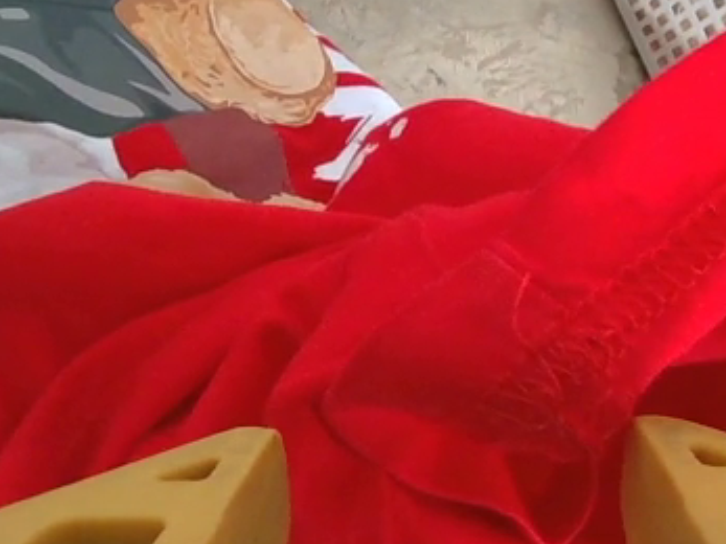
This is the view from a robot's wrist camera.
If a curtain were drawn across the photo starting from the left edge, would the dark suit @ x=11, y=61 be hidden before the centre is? yes
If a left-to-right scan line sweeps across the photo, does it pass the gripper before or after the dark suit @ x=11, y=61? after
